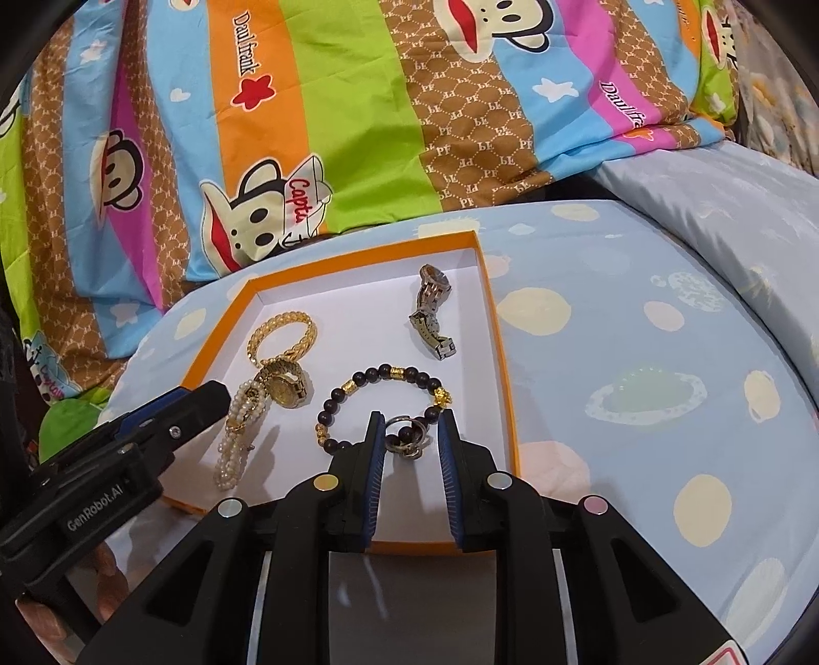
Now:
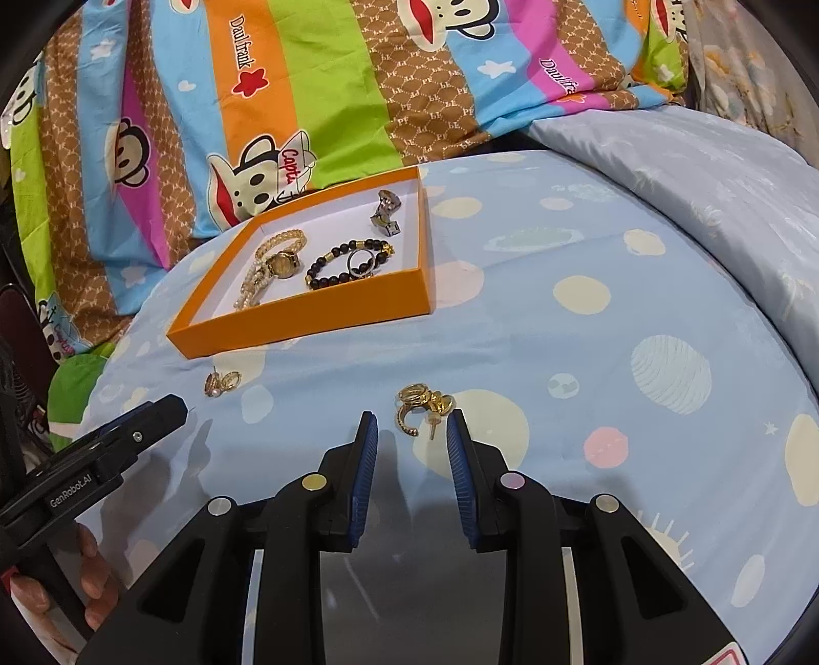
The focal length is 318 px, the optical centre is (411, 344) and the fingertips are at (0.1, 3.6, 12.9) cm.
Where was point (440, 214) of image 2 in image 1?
[512, 320]
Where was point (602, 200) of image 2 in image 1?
[711, 309]
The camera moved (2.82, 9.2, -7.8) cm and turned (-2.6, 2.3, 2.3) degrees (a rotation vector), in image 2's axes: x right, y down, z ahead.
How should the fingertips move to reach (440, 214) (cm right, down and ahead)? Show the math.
Same point in image 1: (512, 320)
Lens distortion: too large to triangulate
Depth ≈ 26.8 cm
Right of the camera ≈ 2.6 cm
Down from the camera ≈ -11.7 cm
Offset = (right, down, depth) - fingertips = (2.6, -11.7, 26.8) - (0.1, 3.6, 12.9) = (2.5, -15.3, 13.9) cm
Between the fingers? no
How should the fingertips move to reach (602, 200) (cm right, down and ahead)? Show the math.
Same point in image 1: (711, 309)
Lens distortion: too large to triangulate
Depth ≈ 23.1 cm
Right of the camera ≈ 17.5 cm
Down from the camera ≈ -13.2 cm
Offset = (right, down, depth) - fingertips = (17.5, -13.2, 23.1) - (0.1, 3.6, 12.9) = (17.4, -16.8, 10.2) cm
Between the fingers? no
